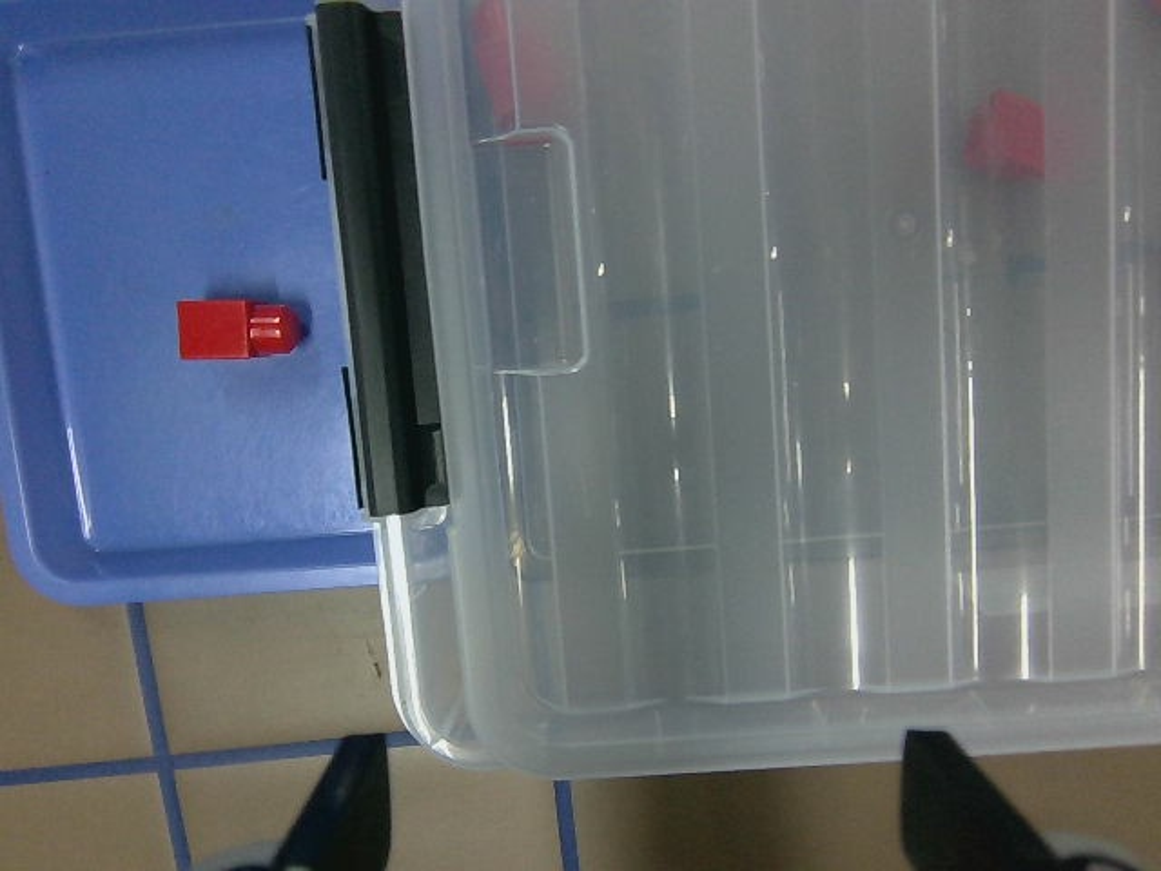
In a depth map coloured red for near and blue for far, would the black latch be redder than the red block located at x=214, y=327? yes
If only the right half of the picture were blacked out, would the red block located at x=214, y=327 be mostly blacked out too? no
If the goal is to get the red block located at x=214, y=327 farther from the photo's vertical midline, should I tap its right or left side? right
